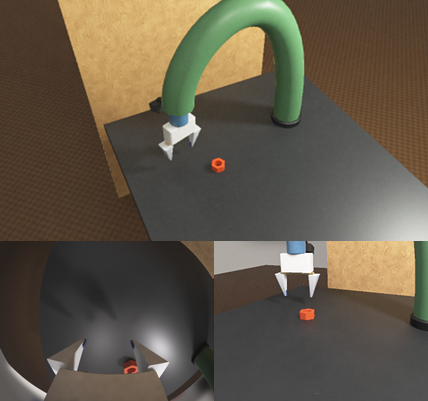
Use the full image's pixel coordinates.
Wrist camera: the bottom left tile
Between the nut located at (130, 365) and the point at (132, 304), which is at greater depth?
nut located at (130, 365)
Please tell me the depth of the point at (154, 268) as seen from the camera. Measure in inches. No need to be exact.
4
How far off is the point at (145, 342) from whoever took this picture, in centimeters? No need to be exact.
16
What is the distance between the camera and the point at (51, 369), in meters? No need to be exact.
0.22
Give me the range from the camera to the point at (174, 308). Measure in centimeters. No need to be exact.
13
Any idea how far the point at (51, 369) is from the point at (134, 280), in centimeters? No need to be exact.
34
